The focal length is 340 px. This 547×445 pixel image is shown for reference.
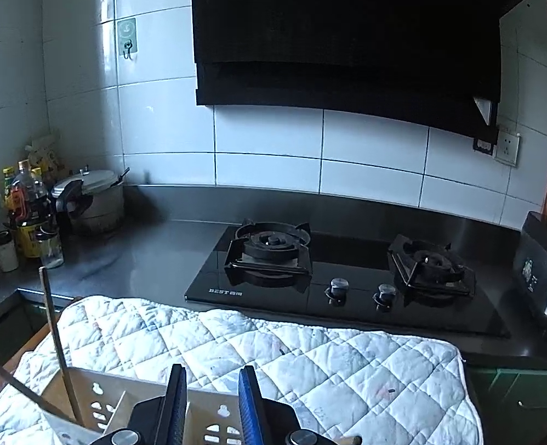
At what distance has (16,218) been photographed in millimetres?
743

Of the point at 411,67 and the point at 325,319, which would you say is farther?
the point at 411,67

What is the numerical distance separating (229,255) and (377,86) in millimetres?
616

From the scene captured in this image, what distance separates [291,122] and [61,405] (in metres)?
0.922

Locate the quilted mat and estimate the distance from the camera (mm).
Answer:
[319,357], 490 mm

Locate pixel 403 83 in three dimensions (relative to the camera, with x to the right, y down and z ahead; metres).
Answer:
(0.366, -0.391, 0.831)

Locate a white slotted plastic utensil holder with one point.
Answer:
(122, 409)

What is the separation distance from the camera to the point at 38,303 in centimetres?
65.1

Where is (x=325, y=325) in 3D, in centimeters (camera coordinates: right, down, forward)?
(10.2, 18.9, 61.4)

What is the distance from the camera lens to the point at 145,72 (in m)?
0.965

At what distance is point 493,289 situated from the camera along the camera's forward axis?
30.96 inches

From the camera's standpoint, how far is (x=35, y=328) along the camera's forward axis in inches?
26.94

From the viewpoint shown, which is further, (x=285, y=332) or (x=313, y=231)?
(x=313, y=231)

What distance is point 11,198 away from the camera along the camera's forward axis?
2.493 feet

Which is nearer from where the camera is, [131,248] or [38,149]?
[131,248]

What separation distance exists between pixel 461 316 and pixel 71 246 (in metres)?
1.062

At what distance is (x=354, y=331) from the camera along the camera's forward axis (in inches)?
22.00

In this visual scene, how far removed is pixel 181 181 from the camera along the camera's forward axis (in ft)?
3.557
